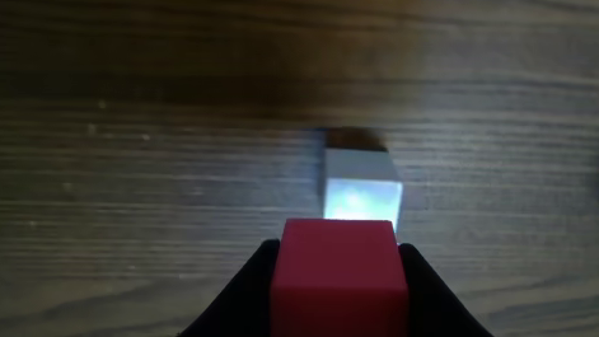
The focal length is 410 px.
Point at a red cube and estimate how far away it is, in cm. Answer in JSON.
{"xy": [340, 299], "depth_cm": 7.6}
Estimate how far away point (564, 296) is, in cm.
19.1
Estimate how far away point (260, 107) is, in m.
0.16
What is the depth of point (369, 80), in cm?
15.6
